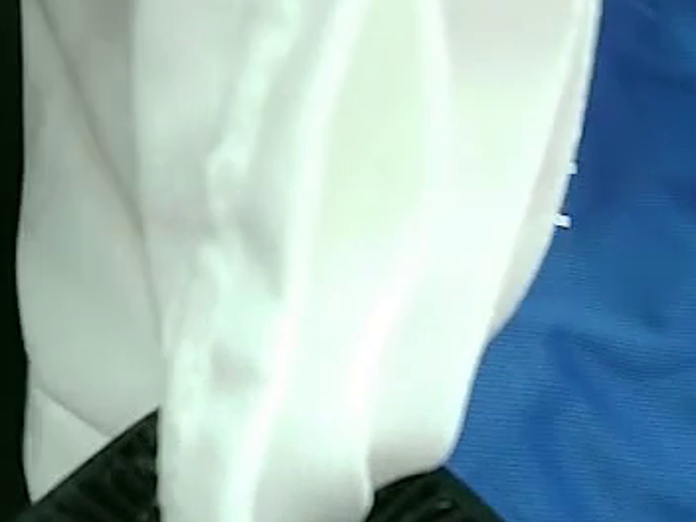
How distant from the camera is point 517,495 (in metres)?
0.23

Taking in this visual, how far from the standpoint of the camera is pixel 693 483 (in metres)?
0.24

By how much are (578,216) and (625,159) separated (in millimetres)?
20

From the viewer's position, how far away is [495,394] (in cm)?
23.0

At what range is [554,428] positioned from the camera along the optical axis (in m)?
0.23

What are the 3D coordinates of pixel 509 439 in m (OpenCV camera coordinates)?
(0.041, 0.045, 0.230)

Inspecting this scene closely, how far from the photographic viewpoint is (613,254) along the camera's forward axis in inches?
9.51

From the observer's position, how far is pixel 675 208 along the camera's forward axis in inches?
9.61

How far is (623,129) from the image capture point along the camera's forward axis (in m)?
0.24

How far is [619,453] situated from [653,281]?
0.150ft

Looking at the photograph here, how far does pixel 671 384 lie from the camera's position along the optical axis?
240 millimetres

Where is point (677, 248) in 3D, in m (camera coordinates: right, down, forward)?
(0.087, -0.003, 0.244)

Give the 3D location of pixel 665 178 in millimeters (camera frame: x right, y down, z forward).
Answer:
(83, -22, 243)

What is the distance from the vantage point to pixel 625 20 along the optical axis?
0.24m
